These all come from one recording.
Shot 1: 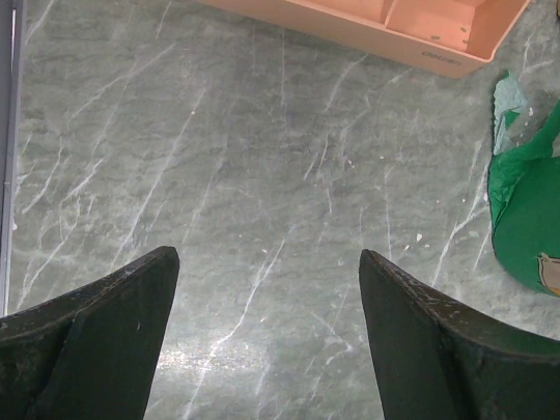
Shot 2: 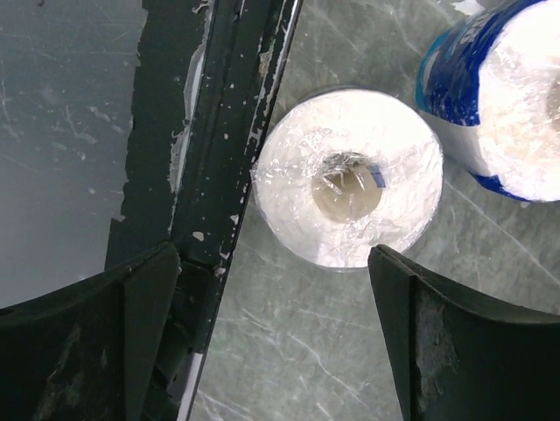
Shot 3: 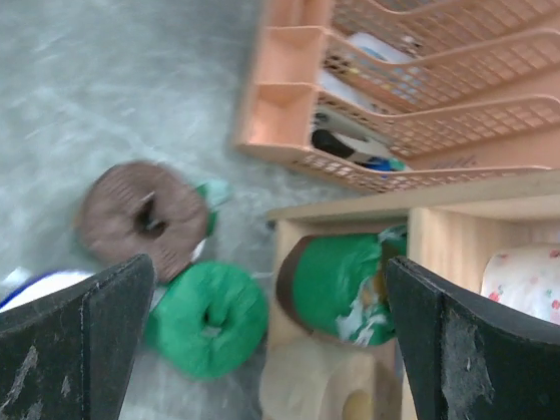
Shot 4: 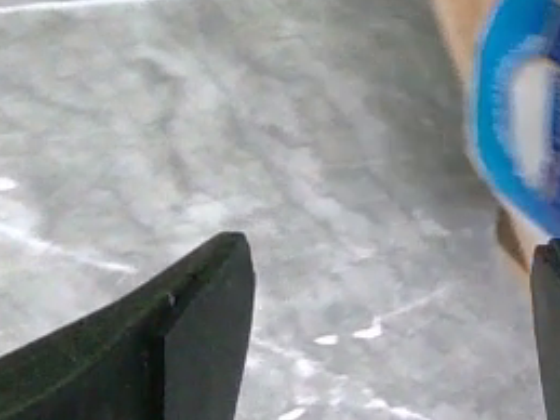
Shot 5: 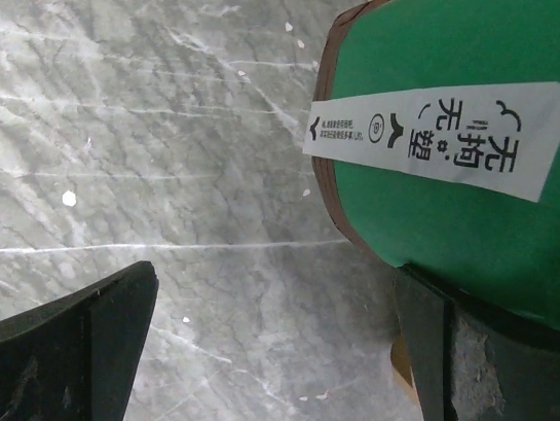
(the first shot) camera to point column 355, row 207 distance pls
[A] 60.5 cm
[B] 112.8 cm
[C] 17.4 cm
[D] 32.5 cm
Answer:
D
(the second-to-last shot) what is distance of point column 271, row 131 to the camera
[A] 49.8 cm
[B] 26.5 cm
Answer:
B
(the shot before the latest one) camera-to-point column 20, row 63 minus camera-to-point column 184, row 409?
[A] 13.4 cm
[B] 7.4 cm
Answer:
A
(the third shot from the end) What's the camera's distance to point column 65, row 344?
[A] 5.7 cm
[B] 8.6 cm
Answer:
B
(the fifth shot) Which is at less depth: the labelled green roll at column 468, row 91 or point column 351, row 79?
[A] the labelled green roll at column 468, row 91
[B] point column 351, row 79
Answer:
A
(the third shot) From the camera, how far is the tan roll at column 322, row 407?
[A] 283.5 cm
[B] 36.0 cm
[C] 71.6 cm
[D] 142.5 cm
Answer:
B
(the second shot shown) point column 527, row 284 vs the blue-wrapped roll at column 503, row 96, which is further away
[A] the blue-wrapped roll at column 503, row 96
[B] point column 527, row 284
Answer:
B
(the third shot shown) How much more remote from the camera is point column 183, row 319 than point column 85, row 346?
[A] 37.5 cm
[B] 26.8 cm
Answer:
B
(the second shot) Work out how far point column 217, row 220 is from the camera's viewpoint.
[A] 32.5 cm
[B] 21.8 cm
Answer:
A
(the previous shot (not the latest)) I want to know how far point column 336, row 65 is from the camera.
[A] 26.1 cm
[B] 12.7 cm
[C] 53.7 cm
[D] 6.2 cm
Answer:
A
